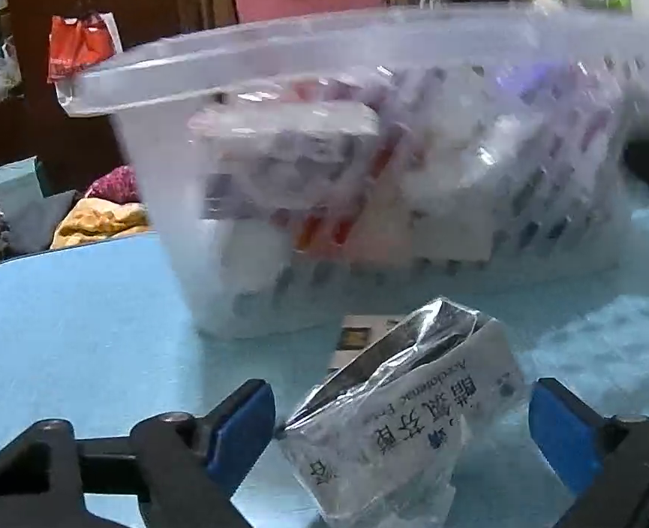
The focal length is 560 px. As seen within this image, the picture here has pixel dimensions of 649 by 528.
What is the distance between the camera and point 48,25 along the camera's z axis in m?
2.054

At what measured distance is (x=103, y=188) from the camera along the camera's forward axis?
1.252 m

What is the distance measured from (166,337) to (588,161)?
0.219 m

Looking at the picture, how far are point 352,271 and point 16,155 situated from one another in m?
2.537

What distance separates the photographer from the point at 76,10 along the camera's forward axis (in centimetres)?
204.7

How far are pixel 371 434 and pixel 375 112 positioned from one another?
12.5 centimetres

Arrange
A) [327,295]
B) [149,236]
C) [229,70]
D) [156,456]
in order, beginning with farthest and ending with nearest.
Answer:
1. [149,236]
2. [327,295]
3. [229,70]
4. [156,456]

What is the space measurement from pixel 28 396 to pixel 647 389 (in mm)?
270

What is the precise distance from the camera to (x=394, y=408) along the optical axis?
13.5 cm

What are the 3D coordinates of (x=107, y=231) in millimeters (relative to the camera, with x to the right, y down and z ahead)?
(-462, -67, 1123)

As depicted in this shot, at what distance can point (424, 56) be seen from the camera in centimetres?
18.7

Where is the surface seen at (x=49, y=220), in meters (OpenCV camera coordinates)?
(-0.701, -0.107, 1.292)

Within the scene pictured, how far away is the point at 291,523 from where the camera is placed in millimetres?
160

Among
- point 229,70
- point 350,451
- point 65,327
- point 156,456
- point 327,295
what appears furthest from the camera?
point 65,327

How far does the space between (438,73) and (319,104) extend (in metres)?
0.046

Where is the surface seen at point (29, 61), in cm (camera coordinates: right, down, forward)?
(-133.0, -87.4, 210.9)

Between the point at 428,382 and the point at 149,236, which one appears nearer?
the point at 428,382

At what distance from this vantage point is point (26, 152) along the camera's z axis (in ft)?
7.448

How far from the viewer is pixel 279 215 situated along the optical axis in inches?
8.99

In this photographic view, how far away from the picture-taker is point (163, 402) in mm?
223

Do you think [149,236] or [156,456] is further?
[149,236]

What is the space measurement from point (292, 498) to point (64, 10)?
8.090 ft
